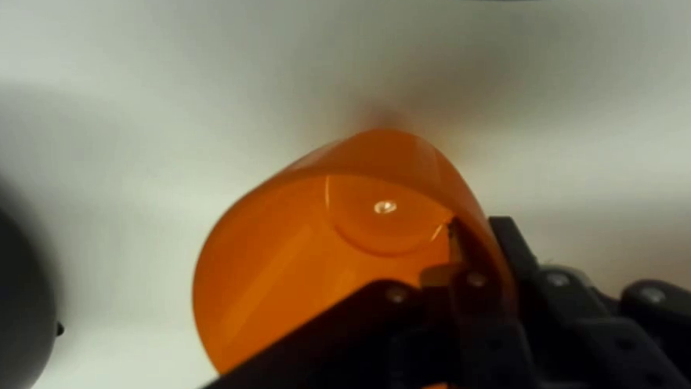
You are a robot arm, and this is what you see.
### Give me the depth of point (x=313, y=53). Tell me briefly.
Somewhere near 0.212 m.

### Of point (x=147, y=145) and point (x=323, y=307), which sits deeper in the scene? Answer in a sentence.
Point (x=147, y=145) is farther.

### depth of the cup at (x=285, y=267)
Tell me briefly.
Maybe 0.194 m.

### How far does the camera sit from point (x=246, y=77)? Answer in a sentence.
It's 0.217 m away.

